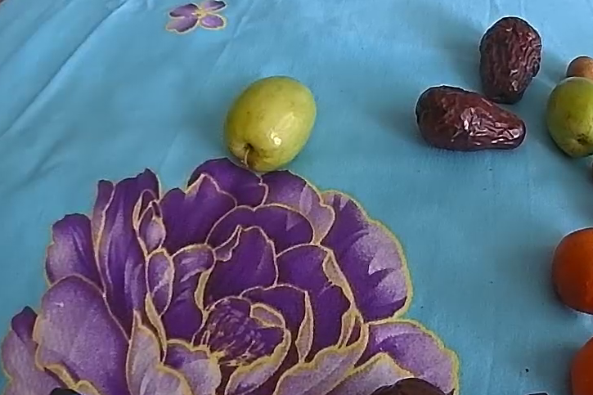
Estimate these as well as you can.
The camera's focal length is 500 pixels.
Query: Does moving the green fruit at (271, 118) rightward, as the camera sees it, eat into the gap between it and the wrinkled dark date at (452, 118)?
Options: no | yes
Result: yes
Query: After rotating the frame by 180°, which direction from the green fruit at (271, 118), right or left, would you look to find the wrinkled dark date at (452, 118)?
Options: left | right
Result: left
